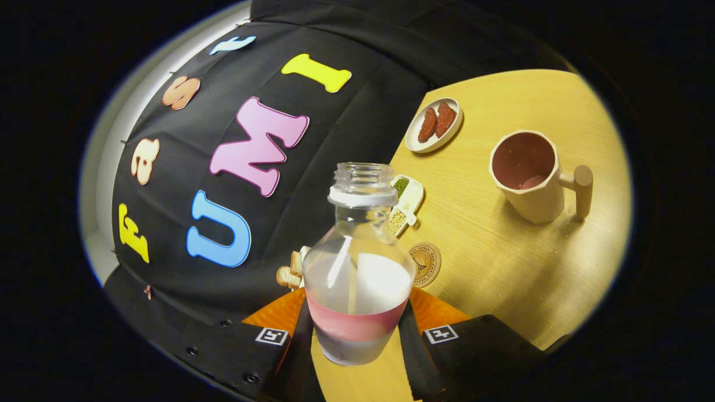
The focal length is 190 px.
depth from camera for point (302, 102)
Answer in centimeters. 61.6 centimeters
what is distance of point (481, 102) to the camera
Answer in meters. 0.357 meters
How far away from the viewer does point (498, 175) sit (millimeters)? 172 millimeters
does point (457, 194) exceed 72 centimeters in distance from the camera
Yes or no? no
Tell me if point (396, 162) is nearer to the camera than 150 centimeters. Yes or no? yes
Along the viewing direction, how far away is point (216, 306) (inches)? 22.3 inches
